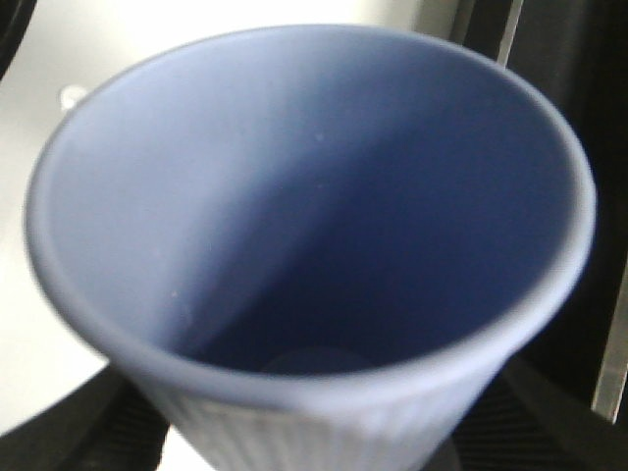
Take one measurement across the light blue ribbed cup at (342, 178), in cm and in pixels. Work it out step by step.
True size ≈ 7.8 cm
Edge pixels: (149, 400), (457, 47)
Size in the image = √((457 − 149)² + (400 − 47)²) = 468 px
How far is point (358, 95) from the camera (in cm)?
10.4
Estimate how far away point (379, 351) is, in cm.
14.7
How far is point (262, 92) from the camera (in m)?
0.103
